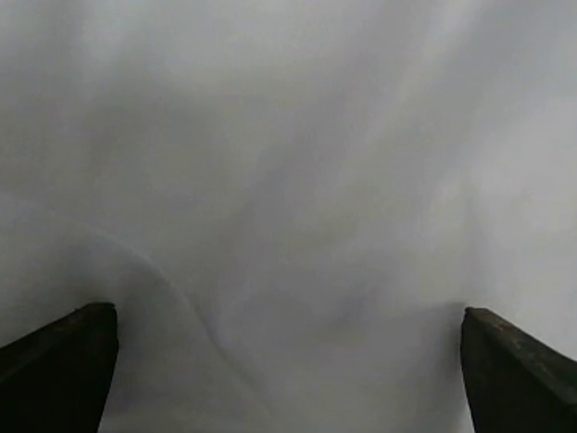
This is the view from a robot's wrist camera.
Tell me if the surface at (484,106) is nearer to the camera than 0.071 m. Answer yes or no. no
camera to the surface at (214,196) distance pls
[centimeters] 14.9 cm
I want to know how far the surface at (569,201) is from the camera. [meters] 0.169 m
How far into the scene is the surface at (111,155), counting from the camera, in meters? 0.143 m
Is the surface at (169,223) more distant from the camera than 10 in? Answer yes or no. no
